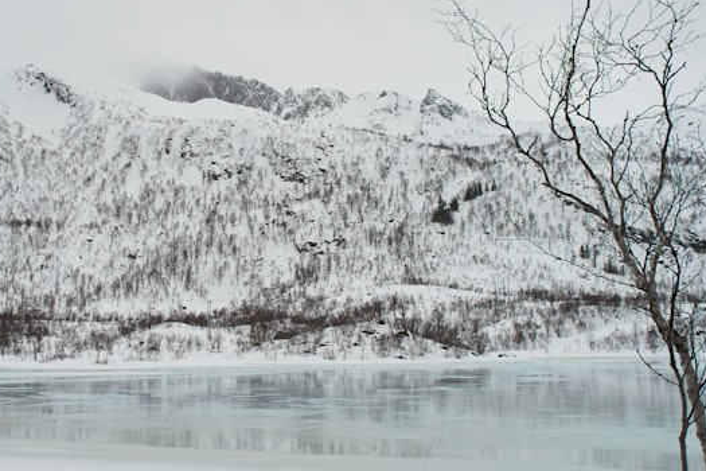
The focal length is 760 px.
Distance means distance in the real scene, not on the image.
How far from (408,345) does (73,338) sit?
32.0 metres

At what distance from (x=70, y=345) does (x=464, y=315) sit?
131 feet

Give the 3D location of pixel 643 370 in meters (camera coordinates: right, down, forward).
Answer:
(16.84, 7.75, 49.96)

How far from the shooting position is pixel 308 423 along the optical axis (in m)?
26.3

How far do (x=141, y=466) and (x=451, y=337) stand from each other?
2249 inches

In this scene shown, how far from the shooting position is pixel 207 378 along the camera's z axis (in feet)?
155

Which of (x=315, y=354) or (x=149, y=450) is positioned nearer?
(x=149, y=450)

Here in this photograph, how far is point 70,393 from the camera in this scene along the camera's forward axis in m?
36.8

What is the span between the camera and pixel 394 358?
216ft

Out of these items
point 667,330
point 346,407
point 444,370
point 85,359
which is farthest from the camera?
point 85,359

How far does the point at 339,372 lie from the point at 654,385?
67.2ft

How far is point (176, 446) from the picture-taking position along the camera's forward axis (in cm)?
2091

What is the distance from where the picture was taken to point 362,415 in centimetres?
2861

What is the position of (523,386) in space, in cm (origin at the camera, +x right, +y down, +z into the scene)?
(800, 715, 3994)

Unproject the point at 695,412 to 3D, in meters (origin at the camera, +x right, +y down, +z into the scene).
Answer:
(3.77, 1.93, 9.61)

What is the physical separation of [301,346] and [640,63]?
6087cm

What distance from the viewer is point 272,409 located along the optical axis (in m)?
30.2

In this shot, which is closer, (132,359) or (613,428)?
(613,428)

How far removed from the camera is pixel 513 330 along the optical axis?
7848 centimetres

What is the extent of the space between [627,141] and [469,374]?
1505 inches

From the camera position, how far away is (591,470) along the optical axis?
18097 mm

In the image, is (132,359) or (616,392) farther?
(132,359)

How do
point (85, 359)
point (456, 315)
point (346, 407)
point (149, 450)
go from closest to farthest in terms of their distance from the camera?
point (149, 450) < point (346, 407) < point (85, 359) < point (456, 315)
